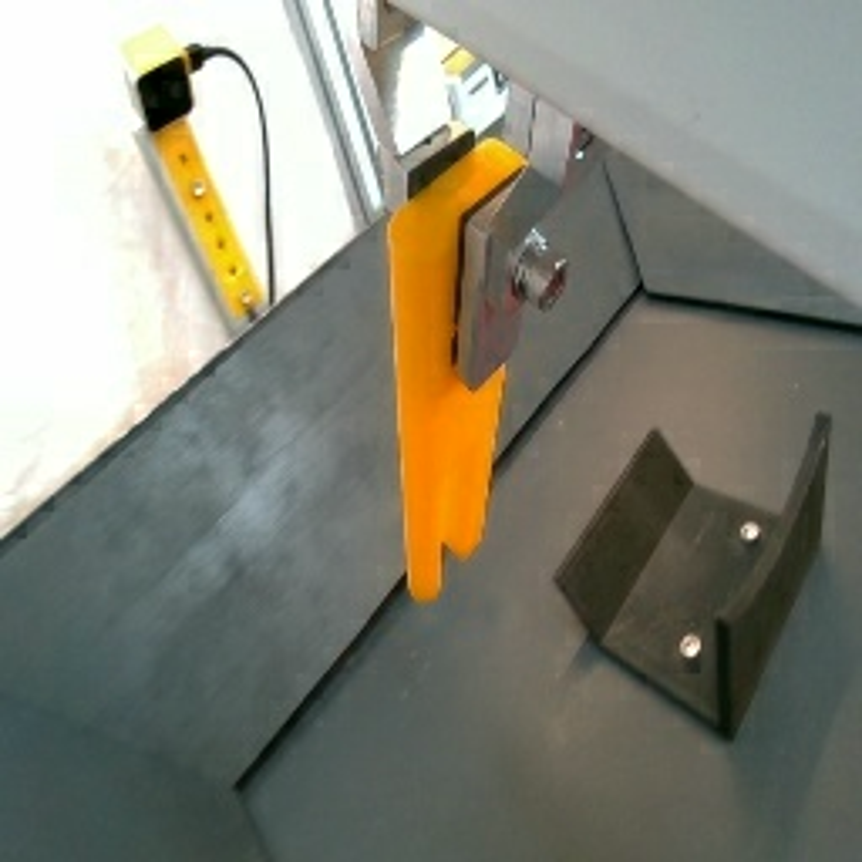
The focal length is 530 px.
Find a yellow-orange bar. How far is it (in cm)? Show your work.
Location: (446, 432)
Endpoints: (419, 598), (459, 162)
Span in the image = √((459 − 419)² + (598 − 162)²) = 438 px
Actual span ≈ 13.8 cm
Distance = focal length × actual span ÷ span in the image = 530 × 13.8 ÷ 438 = 16.7 cm
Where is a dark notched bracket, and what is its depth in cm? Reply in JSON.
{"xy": [691, 587], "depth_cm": 32.3}
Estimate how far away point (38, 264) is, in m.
0.438
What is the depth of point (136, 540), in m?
0.381
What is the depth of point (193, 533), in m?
0.391
